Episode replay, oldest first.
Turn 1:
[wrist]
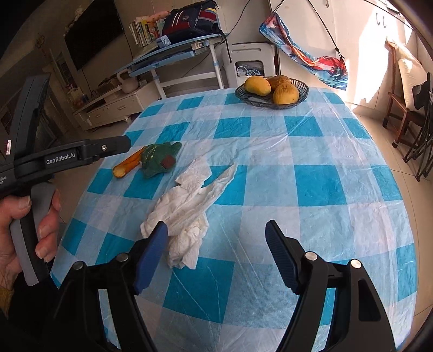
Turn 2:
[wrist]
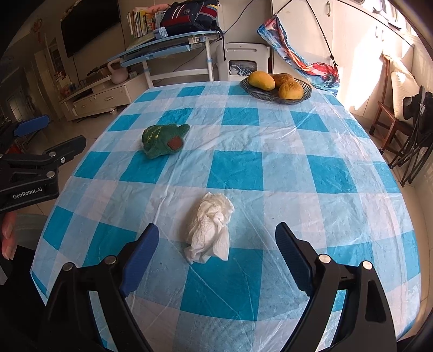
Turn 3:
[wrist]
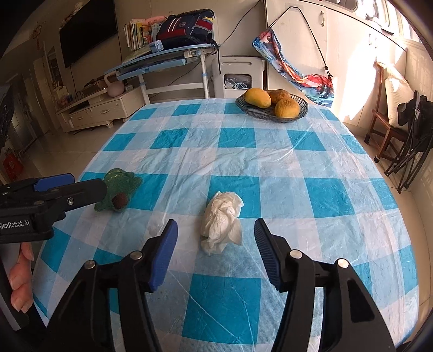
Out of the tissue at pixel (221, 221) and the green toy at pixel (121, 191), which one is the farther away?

green toy

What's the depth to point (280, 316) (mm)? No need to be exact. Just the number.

86

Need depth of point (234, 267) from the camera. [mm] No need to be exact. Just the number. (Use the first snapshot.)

125

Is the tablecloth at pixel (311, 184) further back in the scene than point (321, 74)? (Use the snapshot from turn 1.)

nope

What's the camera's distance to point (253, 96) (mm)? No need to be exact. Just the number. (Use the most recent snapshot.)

301

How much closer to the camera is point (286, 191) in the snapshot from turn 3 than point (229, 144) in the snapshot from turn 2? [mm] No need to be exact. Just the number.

31

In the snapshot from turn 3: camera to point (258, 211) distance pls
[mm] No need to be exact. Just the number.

155

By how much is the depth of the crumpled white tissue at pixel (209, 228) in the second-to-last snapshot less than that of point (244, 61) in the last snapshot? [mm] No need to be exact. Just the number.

766

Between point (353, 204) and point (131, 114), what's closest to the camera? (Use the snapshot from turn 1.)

point (353, 204)

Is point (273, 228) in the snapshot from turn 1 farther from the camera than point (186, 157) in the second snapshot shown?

nope

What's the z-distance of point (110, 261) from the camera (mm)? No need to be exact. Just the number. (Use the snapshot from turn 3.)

124

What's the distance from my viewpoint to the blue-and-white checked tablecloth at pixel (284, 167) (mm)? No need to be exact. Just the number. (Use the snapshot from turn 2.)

167

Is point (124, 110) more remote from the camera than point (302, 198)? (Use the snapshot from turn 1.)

yep

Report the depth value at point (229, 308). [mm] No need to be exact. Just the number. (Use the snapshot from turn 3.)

96

